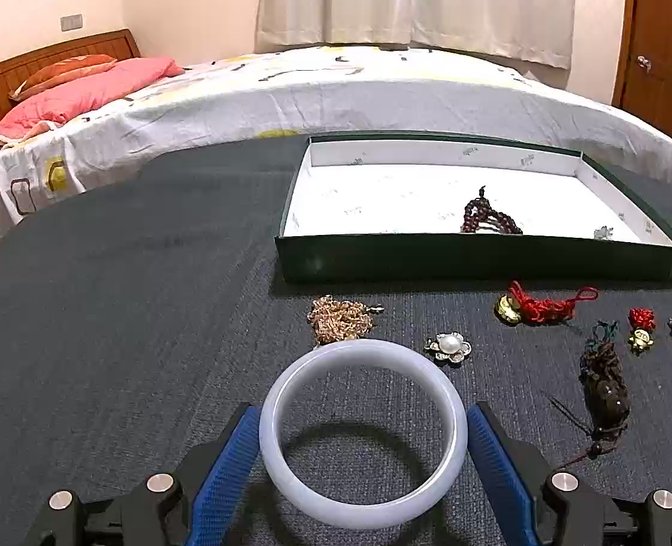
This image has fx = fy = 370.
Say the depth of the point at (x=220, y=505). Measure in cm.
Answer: 7.3cm
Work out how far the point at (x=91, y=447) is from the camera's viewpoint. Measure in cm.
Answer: 14.3cm
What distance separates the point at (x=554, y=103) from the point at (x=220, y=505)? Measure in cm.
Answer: 70.1cm
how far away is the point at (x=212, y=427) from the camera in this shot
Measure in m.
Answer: 0.155m
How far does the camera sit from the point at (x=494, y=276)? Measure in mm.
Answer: 224mm
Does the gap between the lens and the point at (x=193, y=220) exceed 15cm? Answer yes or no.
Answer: yes
